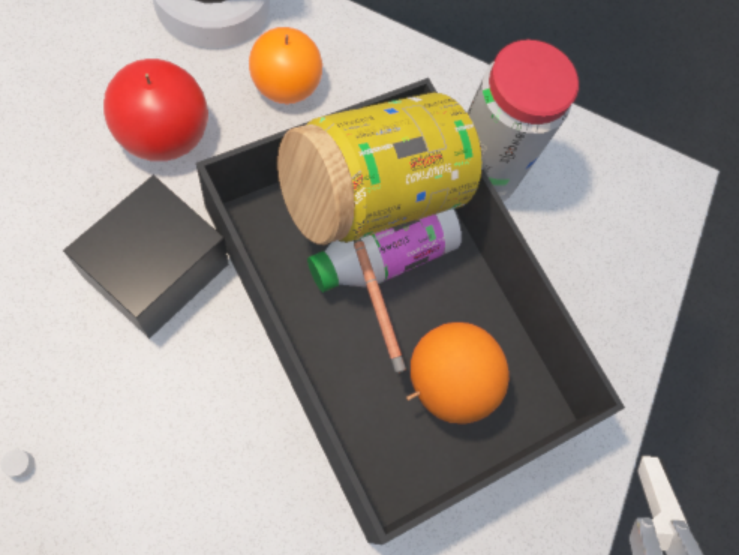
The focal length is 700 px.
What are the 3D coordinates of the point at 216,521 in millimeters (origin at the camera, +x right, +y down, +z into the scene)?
(-111, 178, 508)

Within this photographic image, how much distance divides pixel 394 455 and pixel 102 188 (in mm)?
323

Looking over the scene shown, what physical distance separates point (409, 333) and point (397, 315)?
1.8cm

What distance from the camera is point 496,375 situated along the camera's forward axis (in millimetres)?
497

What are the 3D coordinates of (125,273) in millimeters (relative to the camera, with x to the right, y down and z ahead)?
(-174, -2, 503)

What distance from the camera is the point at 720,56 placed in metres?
1.59

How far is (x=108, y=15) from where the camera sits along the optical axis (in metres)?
0.64

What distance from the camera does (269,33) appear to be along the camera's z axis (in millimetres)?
593

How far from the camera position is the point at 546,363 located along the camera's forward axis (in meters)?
0.57

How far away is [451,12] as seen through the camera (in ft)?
5.03

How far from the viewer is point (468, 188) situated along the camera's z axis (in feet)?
1.66

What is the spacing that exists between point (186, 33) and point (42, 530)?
42.0 cm

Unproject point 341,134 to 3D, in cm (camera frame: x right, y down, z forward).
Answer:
(-1.8, -9.1, 45.2)

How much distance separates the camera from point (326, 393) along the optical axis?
0.55m

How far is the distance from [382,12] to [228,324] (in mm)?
1132

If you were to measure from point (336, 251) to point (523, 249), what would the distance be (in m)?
0.14

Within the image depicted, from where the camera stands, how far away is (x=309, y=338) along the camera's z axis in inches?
22.06
